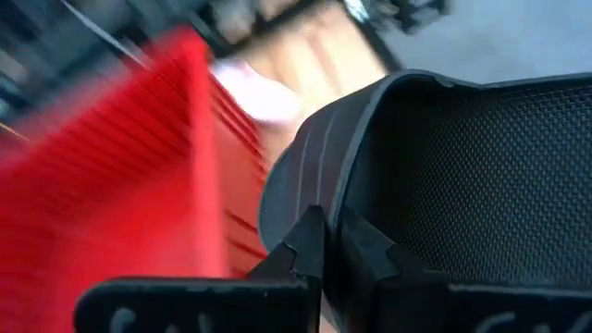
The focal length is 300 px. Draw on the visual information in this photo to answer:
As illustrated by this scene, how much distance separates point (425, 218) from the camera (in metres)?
0.145

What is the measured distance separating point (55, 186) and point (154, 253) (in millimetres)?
235

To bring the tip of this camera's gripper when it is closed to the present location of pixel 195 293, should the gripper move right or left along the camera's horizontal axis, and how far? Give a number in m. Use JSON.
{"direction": "left", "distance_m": 0.022}

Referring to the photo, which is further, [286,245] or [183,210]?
[183,210]

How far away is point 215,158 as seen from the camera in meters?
0.294

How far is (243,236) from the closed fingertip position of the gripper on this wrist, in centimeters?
19.7

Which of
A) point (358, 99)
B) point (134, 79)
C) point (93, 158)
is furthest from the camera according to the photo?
point (93, 158)

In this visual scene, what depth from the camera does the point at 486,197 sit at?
13.6 cm

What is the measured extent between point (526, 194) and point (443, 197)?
0.033m

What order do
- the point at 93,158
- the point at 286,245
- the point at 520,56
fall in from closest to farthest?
1. the point at 286,245
2. the point at 93,158
3. the point at 520,56

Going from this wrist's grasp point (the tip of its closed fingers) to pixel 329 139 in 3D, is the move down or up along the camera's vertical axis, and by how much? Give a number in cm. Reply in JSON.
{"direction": "up", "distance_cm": 3.0}

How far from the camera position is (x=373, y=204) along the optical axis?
0.491 ft

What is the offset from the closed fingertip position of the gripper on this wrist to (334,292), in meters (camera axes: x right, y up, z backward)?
(0.001, -0.018, 0.020)

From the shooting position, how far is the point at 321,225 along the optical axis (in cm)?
8.6

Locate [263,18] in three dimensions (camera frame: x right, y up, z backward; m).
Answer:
(-0.082, 0.349, -0.685)

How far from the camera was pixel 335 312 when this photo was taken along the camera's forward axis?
86 millimetres

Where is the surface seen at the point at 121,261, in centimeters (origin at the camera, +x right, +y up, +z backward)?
(-33.0, -17.1, -55.3)

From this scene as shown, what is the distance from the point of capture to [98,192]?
597 mm

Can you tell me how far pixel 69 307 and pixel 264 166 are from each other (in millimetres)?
461

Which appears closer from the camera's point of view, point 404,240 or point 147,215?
point 404,240

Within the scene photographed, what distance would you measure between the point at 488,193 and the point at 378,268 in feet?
0.334

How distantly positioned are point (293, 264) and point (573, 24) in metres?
1.427

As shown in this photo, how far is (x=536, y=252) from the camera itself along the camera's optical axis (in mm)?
129

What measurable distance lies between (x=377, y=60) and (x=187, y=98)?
324mm

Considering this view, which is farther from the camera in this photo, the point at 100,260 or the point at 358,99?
the point at 100,260

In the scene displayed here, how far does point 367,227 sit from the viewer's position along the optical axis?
85mm

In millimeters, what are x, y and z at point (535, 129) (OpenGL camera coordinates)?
(101, 17, -126)
